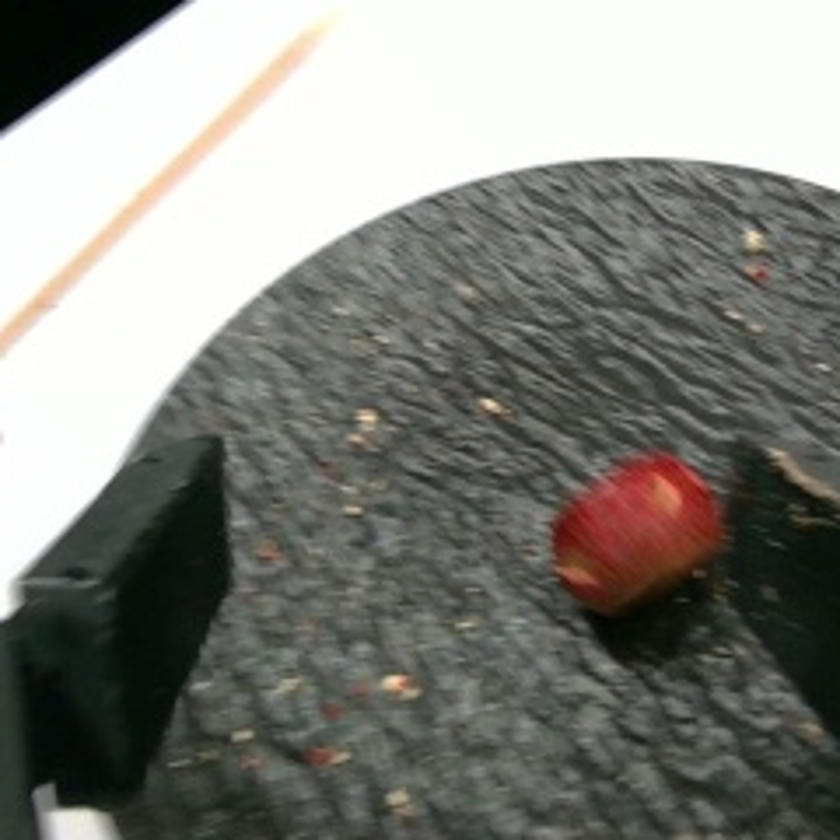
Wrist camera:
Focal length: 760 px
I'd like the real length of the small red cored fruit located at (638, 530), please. Around 1.3 inches long.
